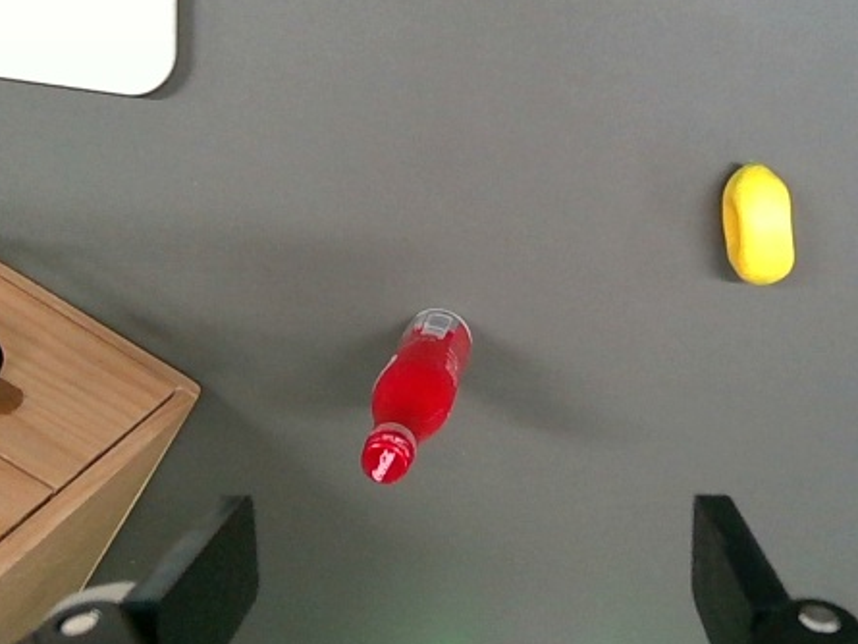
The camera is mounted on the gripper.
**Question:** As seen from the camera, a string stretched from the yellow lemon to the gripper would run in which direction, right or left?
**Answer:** left

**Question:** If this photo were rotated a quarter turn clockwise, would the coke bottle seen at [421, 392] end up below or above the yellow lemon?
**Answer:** above

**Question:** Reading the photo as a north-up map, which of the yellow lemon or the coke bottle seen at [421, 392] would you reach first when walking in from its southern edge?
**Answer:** the coke bottle

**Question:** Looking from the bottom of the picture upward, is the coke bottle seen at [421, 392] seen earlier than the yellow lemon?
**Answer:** yes

